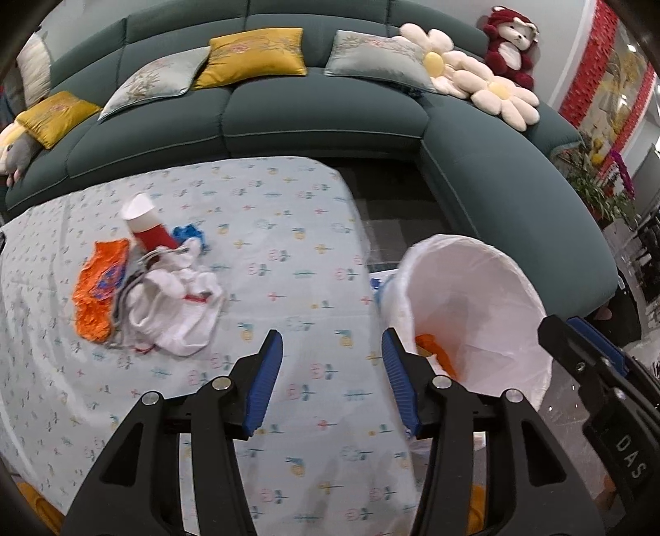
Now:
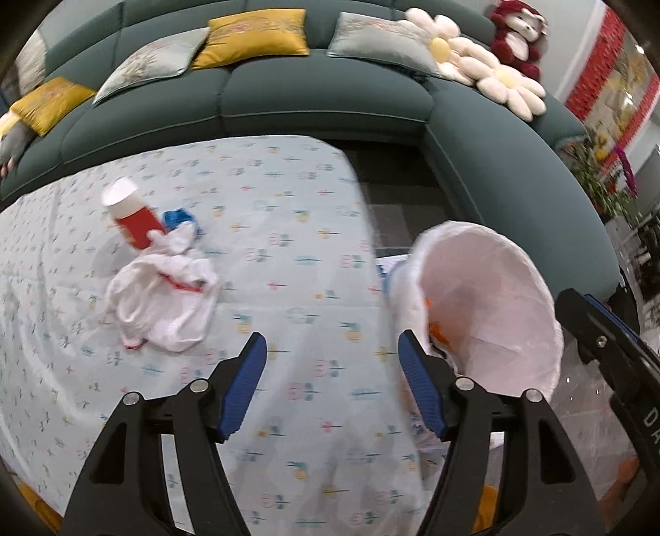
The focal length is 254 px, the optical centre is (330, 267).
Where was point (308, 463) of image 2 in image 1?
[305, 459]
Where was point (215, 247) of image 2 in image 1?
[219, 262]
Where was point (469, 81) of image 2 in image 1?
[463, 95]
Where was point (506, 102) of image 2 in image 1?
[500, 113]
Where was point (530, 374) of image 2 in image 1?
[523, 377]
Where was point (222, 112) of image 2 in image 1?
[224, 132]
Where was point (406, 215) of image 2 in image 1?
[403, 229]
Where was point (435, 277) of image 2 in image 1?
[426, 288]
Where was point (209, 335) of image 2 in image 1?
[214, 341]
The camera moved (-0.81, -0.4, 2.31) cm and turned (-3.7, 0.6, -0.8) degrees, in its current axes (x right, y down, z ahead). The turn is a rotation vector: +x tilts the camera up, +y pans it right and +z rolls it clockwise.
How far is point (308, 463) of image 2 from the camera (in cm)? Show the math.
In image 1: (305, 459)
Lens distortion: too large to triangulate
Depth ≈ 16.1 cm
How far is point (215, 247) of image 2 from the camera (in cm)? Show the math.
In image 1: (219, 262)
Lens distortion: too large to triangulate
Depth ≈ 24.6 cm
